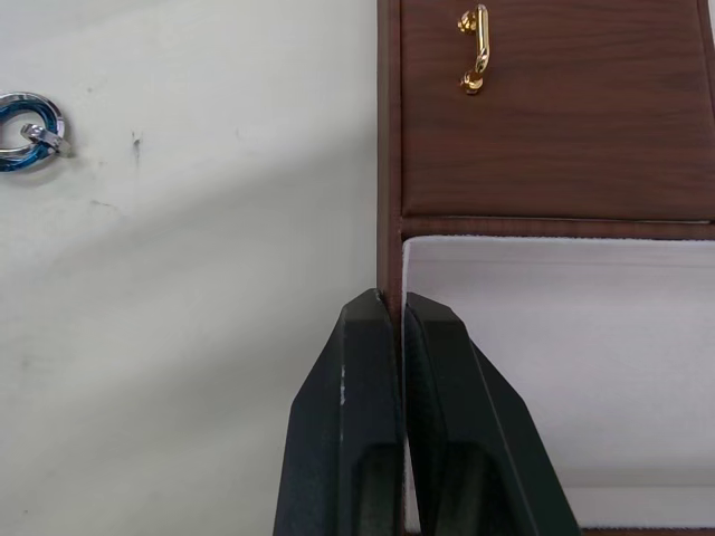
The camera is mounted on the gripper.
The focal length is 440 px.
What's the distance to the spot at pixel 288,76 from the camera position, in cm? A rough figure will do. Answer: I'd say 13cm.
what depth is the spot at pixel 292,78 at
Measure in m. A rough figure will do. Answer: Around 0.13m.
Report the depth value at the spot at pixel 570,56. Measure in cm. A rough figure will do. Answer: About 10cm from the camera.
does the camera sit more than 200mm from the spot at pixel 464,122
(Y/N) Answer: N
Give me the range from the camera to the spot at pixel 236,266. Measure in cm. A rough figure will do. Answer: I'd say 12cm.
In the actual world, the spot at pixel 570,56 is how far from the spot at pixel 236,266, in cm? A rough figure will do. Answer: Best guess: 10cm.
